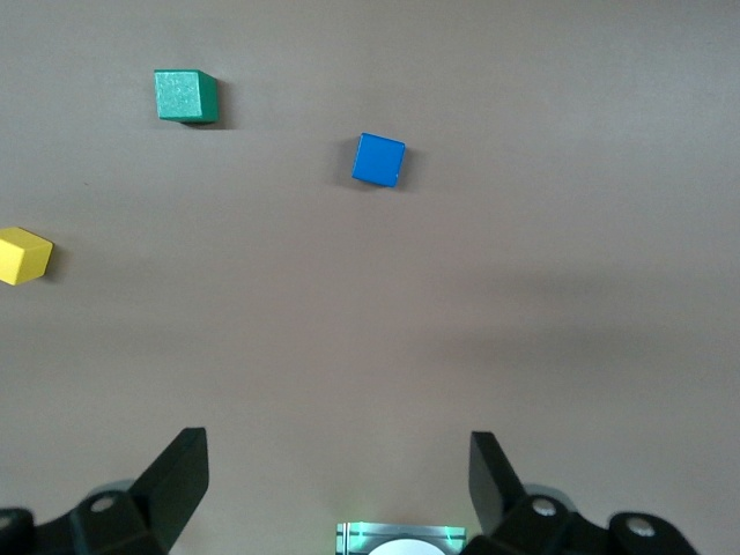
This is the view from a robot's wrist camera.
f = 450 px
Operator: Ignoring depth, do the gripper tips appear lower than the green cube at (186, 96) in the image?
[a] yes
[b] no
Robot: a
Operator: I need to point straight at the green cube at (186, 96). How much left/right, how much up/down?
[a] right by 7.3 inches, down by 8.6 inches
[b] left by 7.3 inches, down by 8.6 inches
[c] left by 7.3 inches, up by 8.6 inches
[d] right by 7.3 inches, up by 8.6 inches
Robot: c
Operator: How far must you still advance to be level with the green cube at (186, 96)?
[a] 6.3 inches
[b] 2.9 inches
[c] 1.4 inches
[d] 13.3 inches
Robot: d
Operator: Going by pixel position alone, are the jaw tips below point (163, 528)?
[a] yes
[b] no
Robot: b
